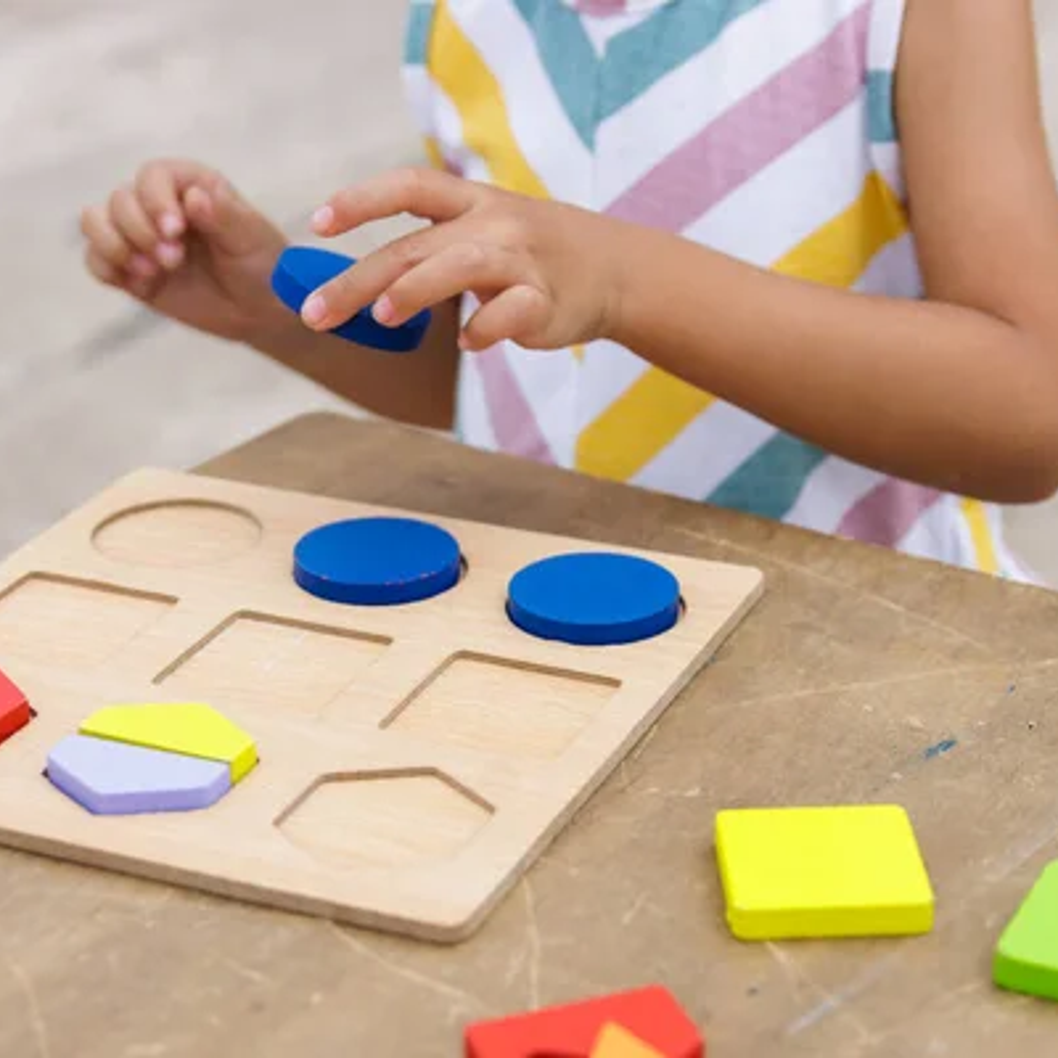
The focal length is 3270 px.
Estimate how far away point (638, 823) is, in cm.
96.4
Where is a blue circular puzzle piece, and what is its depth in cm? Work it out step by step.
Position in the image: (593, 599)
Opposite edges: (509, 599), (678, 599)
Size in pixels = 678 - 509 = 169 px
True size ≈ 5.5 cm
Distance from the camera = focal length * true size / size in pixels = 3270 * 5.5 / 169 = 106.4 cm
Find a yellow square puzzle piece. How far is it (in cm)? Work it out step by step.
Position in the image: (821, 874)
Opposite edges: (718, 866), (929, 879)
Size in pixels = sqrt((929 - 718)^2 + (879 - 866)^2) = 211 px
True size ≈ 6.0 cm
Distance from the camera = focal length * true size / size in pixels = 3270 * 6.0 / 211 = 93.0 cm
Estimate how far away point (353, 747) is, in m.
0.980
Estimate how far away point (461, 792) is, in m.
0.970
